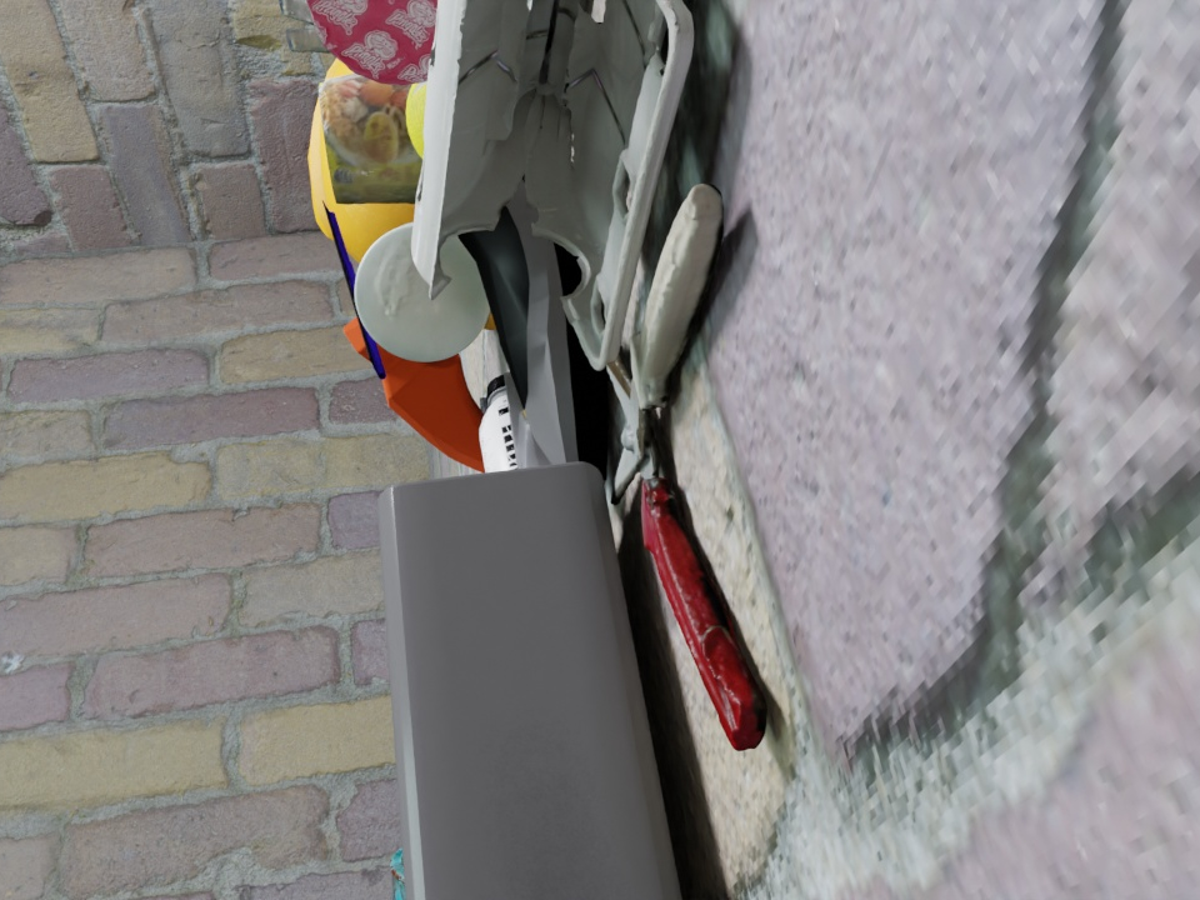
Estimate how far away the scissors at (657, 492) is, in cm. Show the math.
Opposite edges: (688, 192), (735, 750)
Actual size across the view ≈ 17.1 cm
Apparent size = √((735 - 688)² + (750 - 192)²) = 560 px
Focal length ≈ 1150 px
Depth = focal length · actual size / apparent size = 1150 · 17.1 / 560 = 35.1 cm
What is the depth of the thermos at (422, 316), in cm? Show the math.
Opposite edges: (412, 223), (412, 362)
Actual size across the view ≈ 7.7 cm
Apparent size = 362 - 223 = 139 px
Depth = focal length · actual size / apparent size = 1150 · 7.7 / 139 = 63.7 cm
